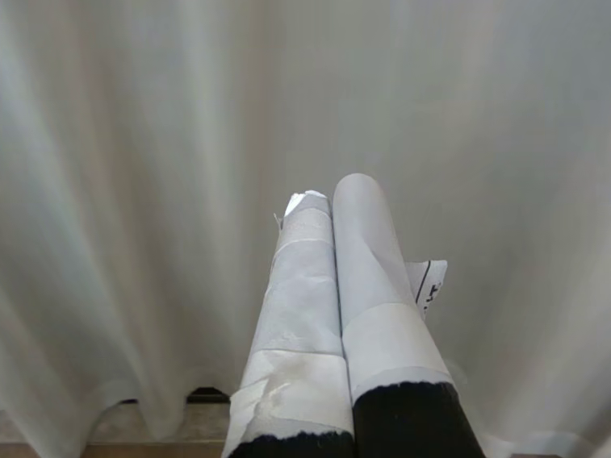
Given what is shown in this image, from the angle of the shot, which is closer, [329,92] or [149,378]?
[329,92]

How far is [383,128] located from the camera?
546 millimetres

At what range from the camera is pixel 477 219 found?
62.2 centimetres

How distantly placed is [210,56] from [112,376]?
1.937ft

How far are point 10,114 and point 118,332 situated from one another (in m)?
0.32

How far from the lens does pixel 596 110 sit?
1.676 ft

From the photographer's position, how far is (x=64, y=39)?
45.1cm

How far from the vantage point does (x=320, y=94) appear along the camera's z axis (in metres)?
0.52

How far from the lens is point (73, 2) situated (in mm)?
438

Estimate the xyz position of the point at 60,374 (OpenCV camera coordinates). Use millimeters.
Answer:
(-383, 227, 793)

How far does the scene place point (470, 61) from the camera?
1.612 feet

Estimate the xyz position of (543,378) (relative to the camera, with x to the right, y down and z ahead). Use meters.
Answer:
(0.345, 0.218, 0.760)

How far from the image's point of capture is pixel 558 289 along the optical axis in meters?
0.66

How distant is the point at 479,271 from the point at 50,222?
1.756 ft

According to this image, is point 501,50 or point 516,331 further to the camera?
point 516,331

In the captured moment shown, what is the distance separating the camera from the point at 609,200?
1.863 ft

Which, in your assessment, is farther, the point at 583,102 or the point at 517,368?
the point at 517,368

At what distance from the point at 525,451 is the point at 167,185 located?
0.73 metres

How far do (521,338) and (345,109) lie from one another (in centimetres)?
42.8

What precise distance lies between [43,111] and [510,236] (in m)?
0.53

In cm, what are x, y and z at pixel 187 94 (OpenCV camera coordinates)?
(-11.7, -13.3, 51.4)
